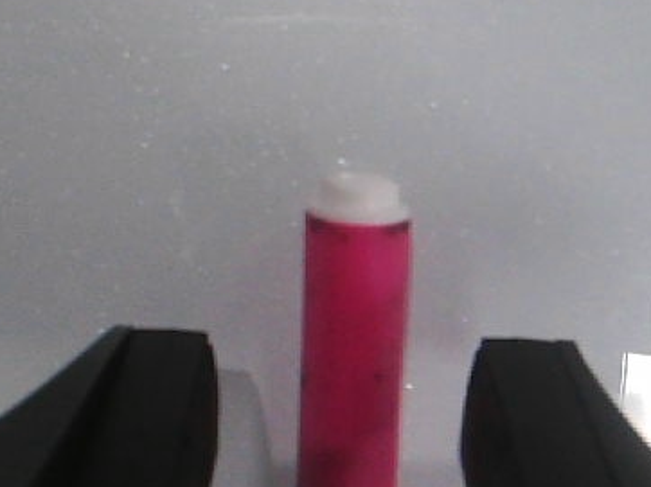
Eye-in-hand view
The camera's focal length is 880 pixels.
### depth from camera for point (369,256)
12.7 cm

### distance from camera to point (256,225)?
13.9 cm

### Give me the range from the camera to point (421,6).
13.2 cm

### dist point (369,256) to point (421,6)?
3.9 cm

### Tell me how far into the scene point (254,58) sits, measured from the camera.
13.4 cm

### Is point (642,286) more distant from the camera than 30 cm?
no

